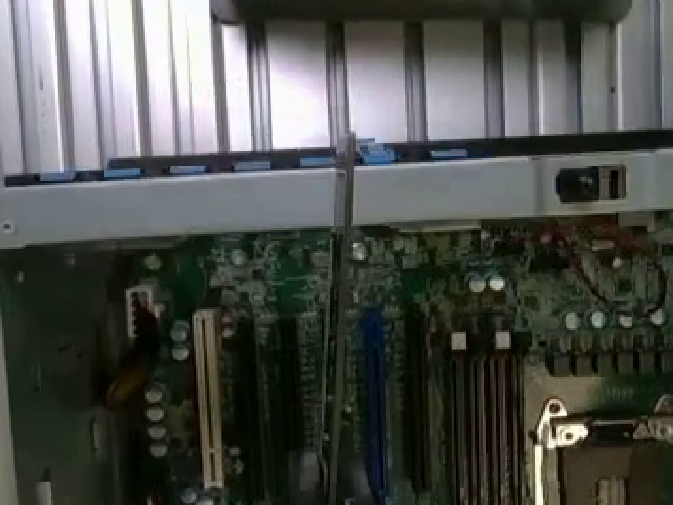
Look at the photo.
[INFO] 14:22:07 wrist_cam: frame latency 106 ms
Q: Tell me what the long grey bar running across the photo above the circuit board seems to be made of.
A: The long grey bar seems to be made of metal.
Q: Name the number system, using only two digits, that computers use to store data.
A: Binary.
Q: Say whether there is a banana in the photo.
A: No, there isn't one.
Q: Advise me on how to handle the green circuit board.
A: Hold it by its edges.
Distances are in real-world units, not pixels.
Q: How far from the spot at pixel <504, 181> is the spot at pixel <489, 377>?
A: 0.178 meters
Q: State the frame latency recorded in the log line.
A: The recorded frame latency is 106 ms.
